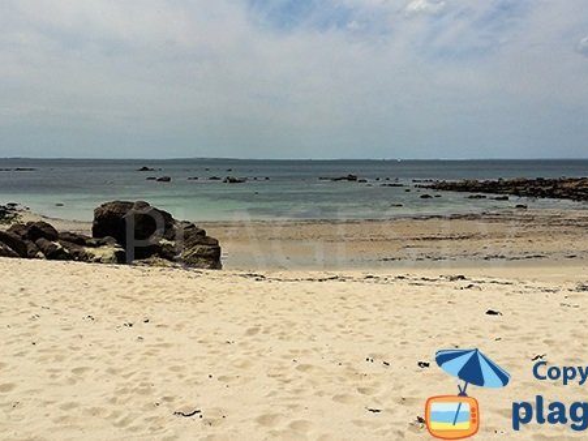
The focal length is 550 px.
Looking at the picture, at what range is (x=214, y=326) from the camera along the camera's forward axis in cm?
708

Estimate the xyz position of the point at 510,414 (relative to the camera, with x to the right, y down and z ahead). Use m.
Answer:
(1.78, 1.59, 4.52)

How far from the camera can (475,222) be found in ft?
89.2

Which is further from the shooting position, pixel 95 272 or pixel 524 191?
pixel 524 191

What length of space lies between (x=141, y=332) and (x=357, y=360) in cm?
274

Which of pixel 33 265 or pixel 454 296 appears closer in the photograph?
pixel 454 296

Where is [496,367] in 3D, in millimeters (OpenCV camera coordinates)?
(2050, 1489, 5576)

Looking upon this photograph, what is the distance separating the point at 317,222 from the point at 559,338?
70.6ft

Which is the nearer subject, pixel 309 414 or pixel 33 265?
pixel 309 414

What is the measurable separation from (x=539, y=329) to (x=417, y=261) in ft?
30.8

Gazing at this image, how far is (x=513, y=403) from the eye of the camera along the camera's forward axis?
470cm

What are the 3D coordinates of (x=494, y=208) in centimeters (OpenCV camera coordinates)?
(1287, -79, 3524)

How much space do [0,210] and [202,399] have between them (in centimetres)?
3008

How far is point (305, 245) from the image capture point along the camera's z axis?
19712 mm

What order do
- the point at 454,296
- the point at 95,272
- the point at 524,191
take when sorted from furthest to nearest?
the point at 524,191
the point at 95,272
the point at 454,296

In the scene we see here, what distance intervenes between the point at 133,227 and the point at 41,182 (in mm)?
63945

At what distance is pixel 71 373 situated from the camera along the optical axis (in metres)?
5.27

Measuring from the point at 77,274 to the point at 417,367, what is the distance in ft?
23.5

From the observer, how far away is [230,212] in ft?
110

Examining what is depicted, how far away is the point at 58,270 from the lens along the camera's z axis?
10.5 m

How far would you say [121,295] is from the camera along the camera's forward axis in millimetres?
8723

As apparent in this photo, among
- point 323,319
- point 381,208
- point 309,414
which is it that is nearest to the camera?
point 309,414

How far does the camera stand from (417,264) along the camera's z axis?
1575cm
